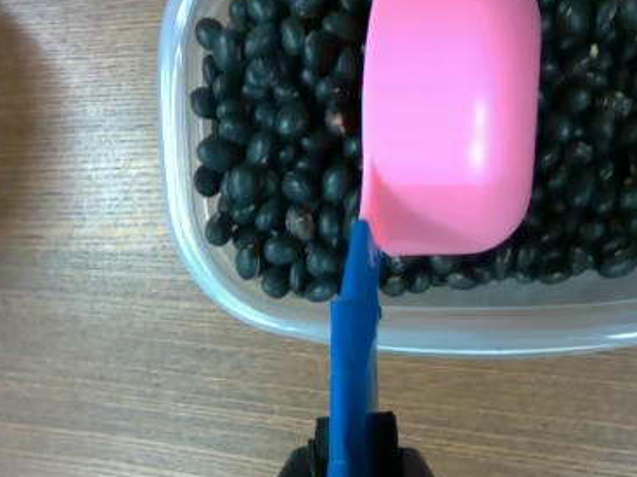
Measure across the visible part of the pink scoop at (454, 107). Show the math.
Real size ≈ 3.8 cm
Edge pixels: (363, 106), (535, 109)
Size in the image = √((535 - 363)² + (109 - 106)²) = 172 px
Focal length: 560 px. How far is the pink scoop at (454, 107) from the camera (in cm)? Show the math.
Depth = focal length × real size / size in the image = 560 × 3.8 / 172 = 12.4 cm
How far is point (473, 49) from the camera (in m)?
0.119
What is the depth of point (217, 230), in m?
0.155
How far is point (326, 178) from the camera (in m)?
0.149
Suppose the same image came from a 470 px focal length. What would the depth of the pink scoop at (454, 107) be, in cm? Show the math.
Depth = focal length × real size / size in the image = 470 × 3.8 / 172 = 10.4 cm
